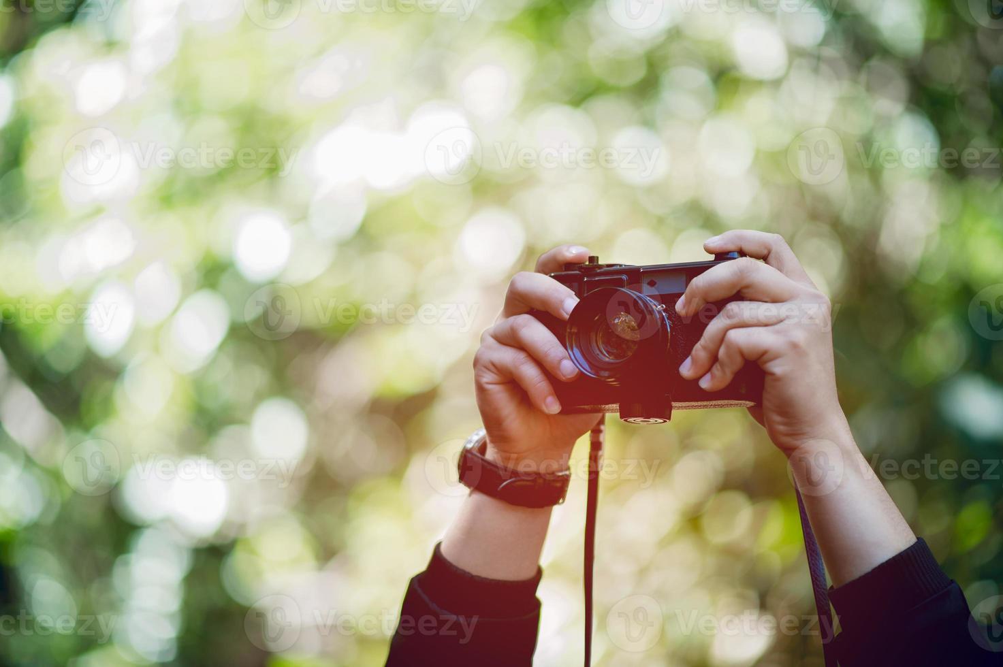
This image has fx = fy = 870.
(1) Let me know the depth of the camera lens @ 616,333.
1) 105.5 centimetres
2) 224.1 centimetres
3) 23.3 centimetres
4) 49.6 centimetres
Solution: 4)
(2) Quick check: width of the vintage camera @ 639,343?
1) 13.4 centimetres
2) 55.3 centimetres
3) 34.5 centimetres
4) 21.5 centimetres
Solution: 1)
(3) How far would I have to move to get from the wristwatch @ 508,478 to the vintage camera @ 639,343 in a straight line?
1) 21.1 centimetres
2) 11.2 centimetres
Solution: 2)
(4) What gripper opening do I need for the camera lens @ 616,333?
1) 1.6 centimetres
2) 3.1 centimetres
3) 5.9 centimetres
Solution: 3)
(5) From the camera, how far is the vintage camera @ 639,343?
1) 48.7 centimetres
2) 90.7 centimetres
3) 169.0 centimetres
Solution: 1)
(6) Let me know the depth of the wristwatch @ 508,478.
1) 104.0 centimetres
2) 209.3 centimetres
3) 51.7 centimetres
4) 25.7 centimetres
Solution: 3)
